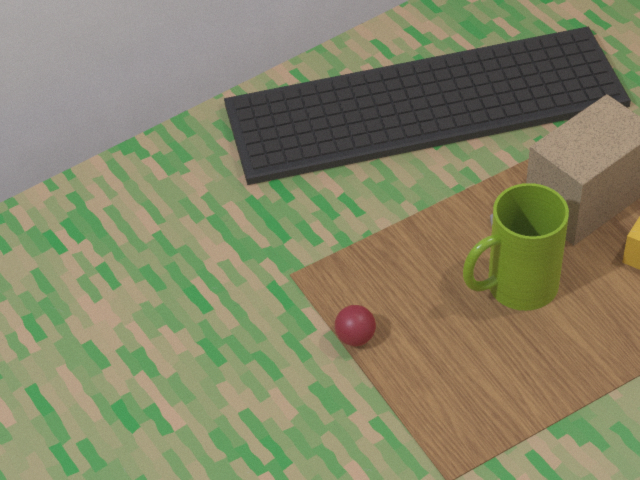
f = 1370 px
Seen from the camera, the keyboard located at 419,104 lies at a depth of 1.51 meters.
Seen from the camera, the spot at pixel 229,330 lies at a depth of 1.34 meters.
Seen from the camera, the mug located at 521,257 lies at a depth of 1.28 meters.
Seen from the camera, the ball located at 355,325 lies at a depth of 1.29 meters.
